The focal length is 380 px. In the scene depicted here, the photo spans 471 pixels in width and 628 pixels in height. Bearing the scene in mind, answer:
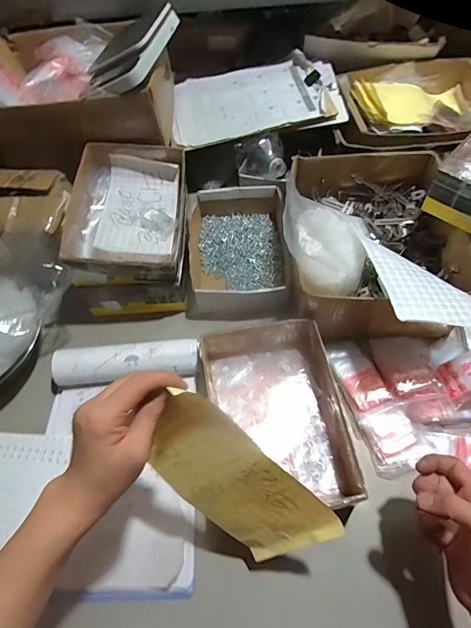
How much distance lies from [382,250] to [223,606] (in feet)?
1.641

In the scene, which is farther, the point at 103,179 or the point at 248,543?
the point at 103,179

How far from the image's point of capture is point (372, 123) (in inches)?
29.92

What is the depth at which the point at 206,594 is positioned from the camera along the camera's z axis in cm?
45.1

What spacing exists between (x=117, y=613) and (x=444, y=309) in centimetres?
53.3

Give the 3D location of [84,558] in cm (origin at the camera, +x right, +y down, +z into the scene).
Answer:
(-20.6, 33.4, 51.7)

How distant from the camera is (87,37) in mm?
704

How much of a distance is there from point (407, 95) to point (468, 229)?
1.280 ft

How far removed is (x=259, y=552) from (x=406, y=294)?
1.166ft

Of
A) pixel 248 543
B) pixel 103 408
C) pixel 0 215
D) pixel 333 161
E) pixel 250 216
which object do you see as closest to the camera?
pixel 103 408

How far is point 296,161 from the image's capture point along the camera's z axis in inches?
26.55

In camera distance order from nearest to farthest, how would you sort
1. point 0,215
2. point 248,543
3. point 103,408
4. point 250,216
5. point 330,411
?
point 103,408 < point 248,543 < point 330,411 < point 0,215 < point 250,216

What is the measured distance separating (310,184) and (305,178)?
0.016 meters

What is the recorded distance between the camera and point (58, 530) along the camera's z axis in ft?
1.010

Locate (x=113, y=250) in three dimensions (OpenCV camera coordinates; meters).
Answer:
(-0.193, -0.100, 0.603)

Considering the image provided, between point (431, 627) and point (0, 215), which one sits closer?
point (431, 627)

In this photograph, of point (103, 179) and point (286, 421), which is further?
point (103, 179)

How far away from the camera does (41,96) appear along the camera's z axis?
657 mm

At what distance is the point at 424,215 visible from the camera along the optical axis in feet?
2.251

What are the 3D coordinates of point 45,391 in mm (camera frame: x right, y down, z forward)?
(-305, 125, 609)

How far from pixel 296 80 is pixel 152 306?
1.840ft

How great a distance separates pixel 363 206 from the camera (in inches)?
27.93

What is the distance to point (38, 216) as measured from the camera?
58.9 cm
